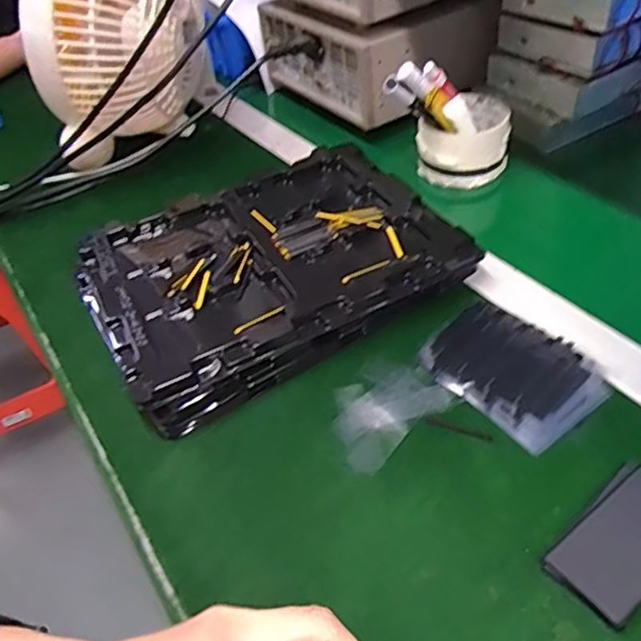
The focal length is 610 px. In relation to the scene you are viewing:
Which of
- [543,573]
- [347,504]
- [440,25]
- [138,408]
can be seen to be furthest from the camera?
[440,25]

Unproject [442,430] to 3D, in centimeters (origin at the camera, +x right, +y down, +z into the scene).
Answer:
(7.7, 7.0, 38.6)

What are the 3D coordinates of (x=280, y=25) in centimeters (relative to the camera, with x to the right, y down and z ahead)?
(-4.6, -34.0, 70.1)

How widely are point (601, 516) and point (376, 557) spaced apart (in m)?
0.123

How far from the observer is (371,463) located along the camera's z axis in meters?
0.371

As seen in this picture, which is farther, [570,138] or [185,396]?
[570,138]

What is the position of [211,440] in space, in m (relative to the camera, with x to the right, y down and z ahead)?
(-0.070, 0.078, 0.393)

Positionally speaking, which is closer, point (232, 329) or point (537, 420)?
point (537, 420)

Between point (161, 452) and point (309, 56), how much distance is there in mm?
468

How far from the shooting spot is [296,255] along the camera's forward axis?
48.7 centimetres

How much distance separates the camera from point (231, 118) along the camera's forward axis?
0.733 m

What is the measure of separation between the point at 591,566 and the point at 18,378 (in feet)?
4.195

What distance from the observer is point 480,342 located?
42.3 cm

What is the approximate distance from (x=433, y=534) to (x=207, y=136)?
531 mm

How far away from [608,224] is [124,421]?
575 millimetres

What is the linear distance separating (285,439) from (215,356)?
7.5cm

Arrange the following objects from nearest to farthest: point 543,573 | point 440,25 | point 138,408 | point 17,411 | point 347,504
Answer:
point 543,573 → point 347,504 → point 138,408 → point 440,25 → point 17,411

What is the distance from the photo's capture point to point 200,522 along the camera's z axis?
0.348m

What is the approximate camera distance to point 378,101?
620mm

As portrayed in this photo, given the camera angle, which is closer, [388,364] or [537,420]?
[537,420]

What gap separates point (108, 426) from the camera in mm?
413

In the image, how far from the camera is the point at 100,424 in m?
0.416

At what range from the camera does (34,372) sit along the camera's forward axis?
1.286 meters
